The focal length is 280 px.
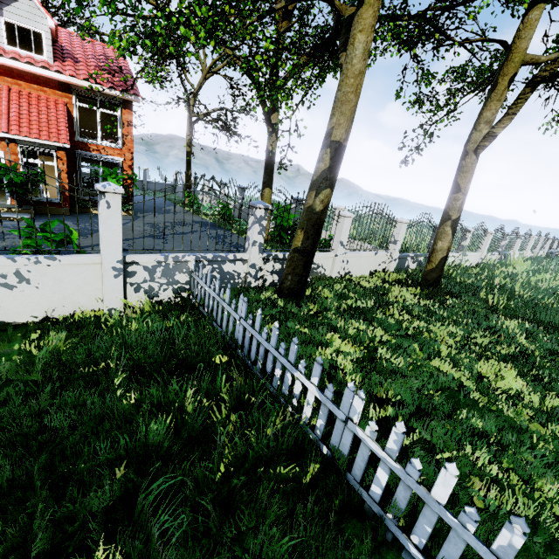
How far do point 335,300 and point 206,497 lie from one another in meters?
5.32

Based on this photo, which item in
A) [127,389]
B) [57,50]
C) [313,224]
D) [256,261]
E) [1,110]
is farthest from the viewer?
[57,50]

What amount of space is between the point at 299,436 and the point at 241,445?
28.4 inches

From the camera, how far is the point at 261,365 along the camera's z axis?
427 cm

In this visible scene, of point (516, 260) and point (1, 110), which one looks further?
point (516, 260)

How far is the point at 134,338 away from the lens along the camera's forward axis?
470cm

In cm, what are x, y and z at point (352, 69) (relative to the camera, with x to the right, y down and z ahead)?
(152, -437, 582)

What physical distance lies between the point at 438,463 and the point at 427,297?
623cm

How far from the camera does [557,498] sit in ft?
9.82

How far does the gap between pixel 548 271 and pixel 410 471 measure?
2268 centimetres

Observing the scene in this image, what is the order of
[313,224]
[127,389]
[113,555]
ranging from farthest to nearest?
[313,224]
[127,389]
[113,555]

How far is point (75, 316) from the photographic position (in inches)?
214

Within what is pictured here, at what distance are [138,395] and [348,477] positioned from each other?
274 cm

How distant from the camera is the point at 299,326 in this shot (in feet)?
18.6

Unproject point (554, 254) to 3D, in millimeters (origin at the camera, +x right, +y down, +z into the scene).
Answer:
(29162, -2643, 29672)

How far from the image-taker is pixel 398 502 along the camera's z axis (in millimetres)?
2557

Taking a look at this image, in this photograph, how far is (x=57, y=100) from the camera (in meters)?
13.8

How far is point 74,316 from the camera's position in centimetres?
543

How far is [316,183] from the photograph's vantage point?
21.2ft

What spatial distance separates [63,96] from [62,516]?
18.4 metres

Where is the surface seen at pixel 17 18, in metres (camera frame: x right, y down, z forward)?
(-11.48, -11.44, 12.27)

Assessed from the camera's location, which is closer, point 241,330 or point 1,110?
point 241,330

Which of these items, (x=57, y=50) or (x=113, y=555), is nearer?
(x=113, y=555)
